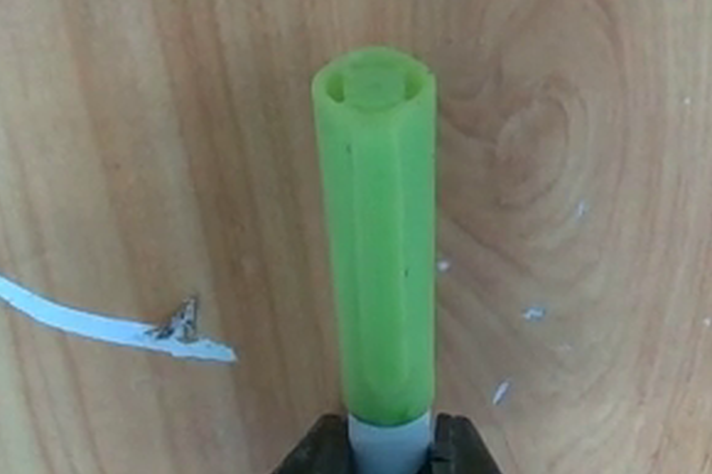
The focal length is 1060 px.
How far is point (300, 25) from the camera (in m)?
0.12
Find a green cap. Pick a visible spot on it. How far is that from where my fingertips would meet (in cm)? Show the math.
Where the fingertips would meet: at (395, 438), depth ≈ 14.9 cm
Green cap: at (371, 92), depth ≈ 10.0 cm
Ahead = object depth - fingertip depth = 10.0 - 14.9 = -4.9 cm
Right of the fingertips ≈ 0.0 cm
Down from the fingertips ≈ -3.9 cm
Distance = √(ahead² + right² + down²) = √((-4.9)² + 0.0² + (-3.9)²) = 6.3 cm
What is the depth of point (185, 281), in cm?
13.0
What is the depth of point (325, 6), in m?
0.12
